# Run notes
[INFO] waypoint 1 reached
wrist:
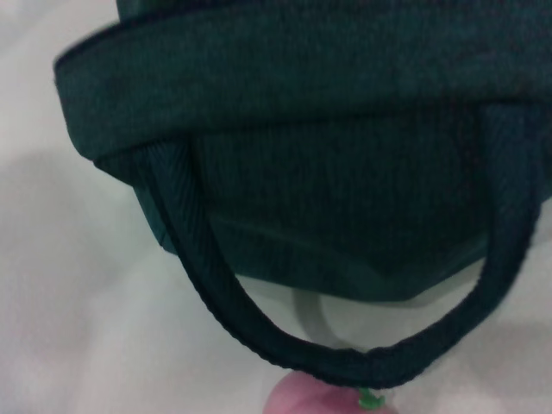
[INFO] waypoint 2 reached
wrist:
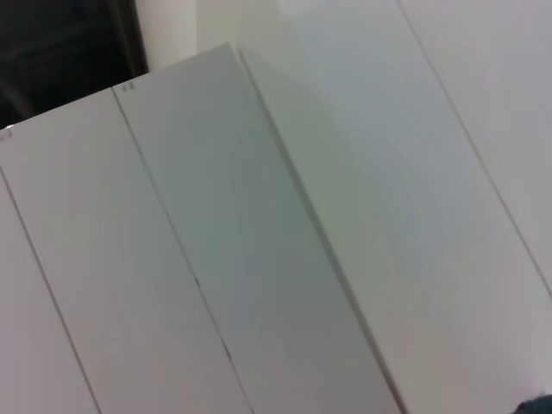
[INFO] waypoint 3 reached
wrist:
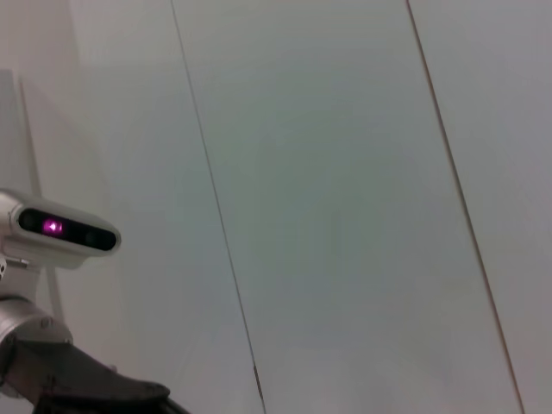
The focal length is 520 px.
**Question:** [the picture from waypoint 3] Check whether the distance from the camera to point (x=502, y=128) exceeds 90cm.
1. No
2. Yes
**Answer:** 1.

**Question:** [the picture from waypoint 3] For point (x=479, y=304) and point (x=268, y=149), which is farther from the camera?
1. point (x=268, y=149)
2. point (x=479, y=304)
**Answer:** 1.

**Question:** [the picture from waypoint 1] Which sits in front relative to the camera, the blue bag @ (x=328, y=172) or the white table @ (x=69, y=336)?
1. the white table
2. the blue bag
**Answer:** 2.

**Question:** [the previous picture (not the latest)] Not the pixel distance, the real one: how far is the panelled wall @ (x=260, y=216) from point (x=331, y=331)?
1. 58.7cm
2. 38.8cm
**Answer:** 2.

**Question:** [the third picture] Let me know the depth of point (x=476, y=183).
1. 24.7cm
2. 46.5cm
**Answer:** 2.

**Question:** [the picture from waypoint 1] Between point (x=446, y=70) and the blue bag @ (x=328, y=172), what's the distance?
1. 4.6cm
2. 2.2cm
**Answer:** 1.

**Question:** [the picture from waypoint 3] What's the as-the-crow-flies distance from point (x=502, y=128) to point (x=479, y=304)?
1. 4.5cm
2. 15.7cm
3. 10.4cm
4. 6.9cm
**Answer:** 2.

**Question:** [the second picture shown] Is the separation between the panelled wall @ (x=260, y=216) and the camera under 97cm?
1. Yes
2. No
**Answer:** 2.

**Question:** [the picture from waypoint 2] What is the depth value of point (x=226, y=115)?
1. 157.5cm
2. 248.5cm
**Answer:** 1.

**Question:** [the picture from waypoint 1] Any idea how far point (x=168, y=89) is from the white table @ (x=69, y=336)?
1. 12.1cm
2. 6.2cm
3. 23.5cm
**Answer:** 3.

